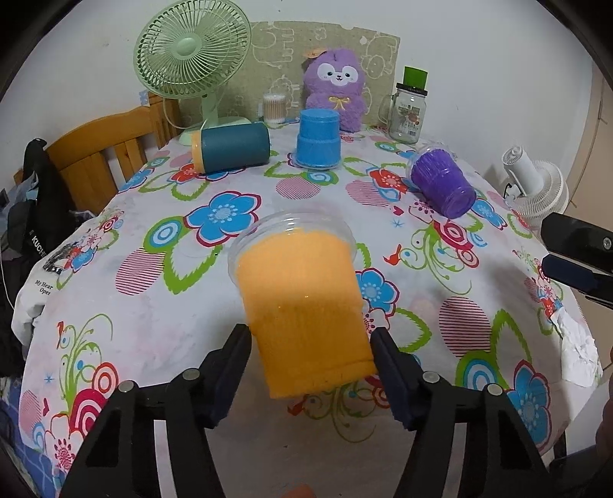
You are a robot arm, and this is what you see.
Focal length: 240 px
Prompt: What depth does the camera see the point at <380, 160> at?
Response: 14.2 inches.

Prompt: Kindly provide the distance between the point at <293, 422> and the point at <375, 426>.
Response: 1.9 inches.

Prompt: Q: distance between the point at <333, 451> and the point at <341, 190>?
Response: 10.4 inches.

